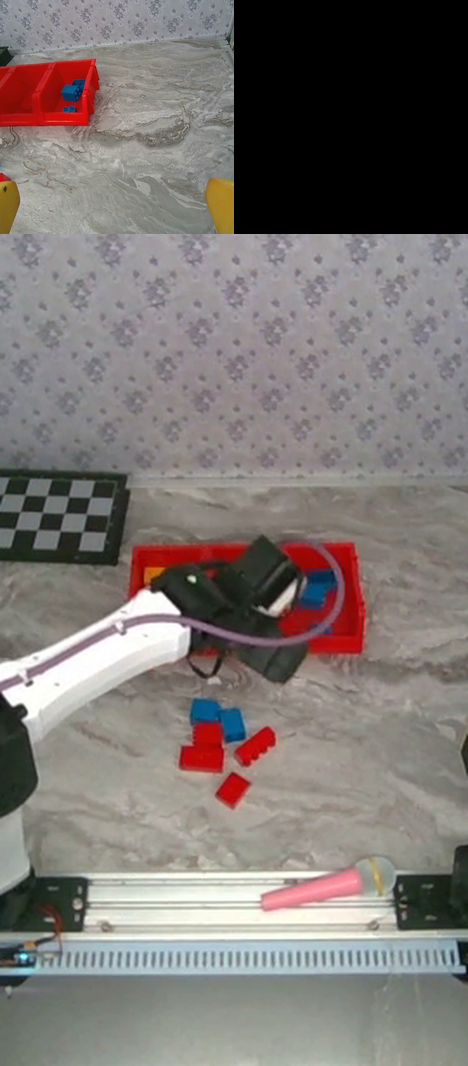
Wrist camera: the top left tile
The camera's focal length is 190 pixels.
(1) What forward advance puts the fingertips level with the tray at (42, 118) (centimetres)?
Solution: 32.5 centimetres or so.
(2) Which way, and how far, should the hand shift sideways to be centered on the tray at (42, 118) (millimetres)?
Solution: Roughly 157 millimetres left.
